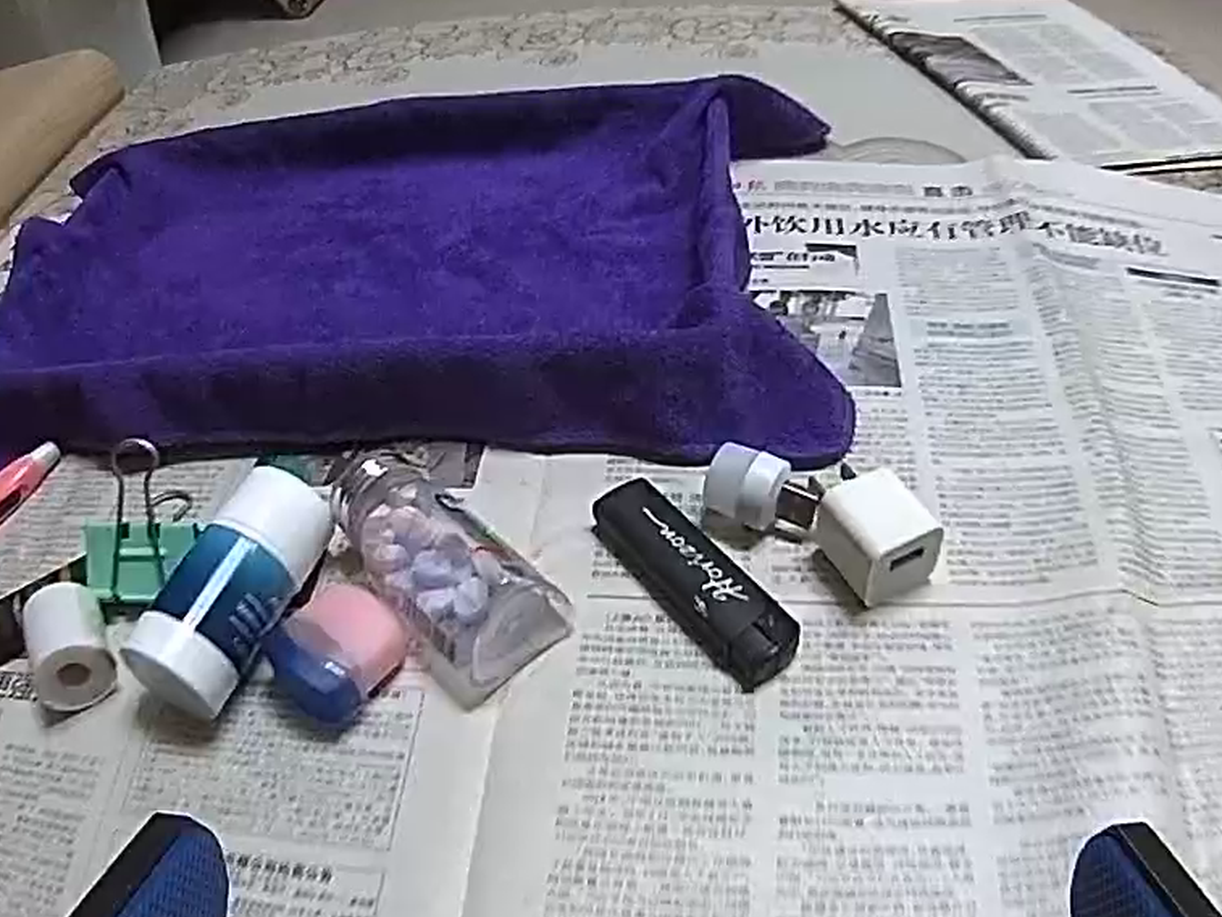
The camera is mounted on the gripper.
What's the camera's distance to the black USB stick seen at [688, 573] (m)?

That's 0.290 m.

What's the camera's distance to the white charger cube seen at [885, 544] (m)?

That's 0.276 m.

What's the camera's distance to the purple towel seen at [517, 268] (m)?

That's 0.406 m.

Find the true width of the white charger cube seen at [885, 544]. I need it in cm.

Something like 4.1 cm.

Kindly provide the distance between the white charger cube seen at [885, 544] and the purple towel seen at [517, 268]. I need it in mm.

Best guess: 213 mm.

